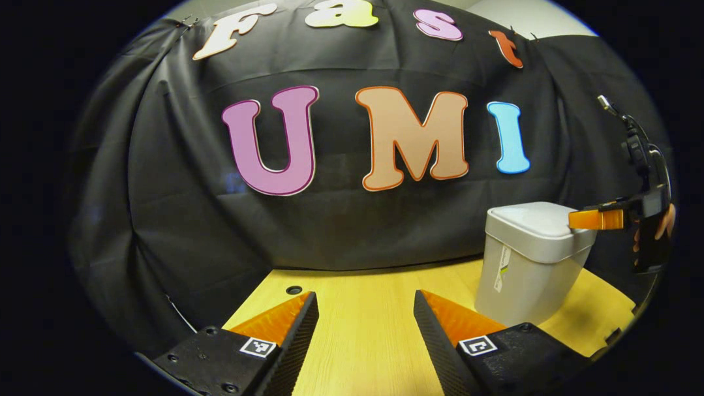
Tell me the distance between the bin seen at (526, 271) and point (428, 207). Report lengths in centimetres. About 34.0 centimeters.
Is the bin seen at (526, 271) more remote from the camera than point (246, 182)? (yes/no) No.
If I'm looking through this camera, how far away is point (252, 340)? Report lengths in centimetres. Roughly 6.6 centimeters.
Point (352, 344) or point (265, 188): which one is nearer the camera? Point (352, 344).
